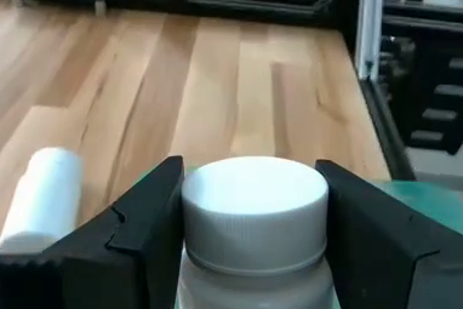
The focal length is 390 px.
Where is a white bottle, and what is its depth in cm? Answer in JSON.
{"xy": [256, 280], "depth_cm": 8.2}
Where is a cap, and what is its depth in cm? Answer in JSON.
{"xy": [253, 195], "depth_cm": 8.7}
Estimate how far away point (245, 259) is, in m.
0.081
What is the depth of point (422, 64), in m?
0.517
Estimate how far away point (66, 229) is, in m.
0.231
